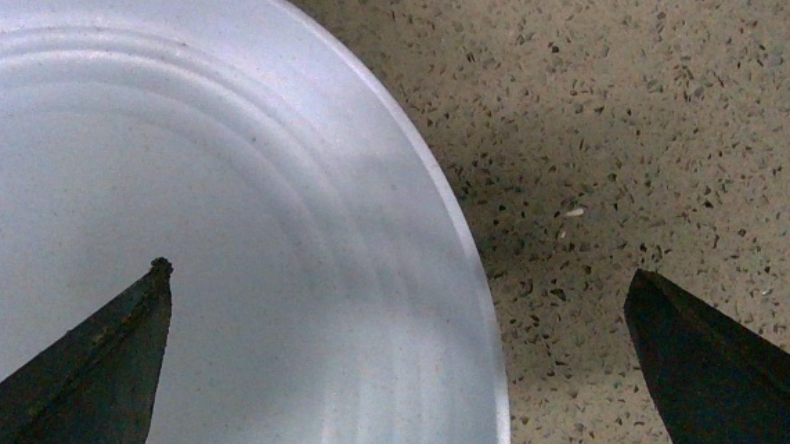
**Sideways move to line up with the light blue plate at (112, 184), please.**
Close to 6.8 cm to the left.

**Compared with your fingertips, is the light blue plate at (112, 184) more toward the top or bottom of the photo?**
The light blue plate at (112, 184) is closer to the top edge than the fingertips.

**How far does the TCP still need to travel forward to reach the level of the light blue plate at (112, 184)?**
4.3 cm more.

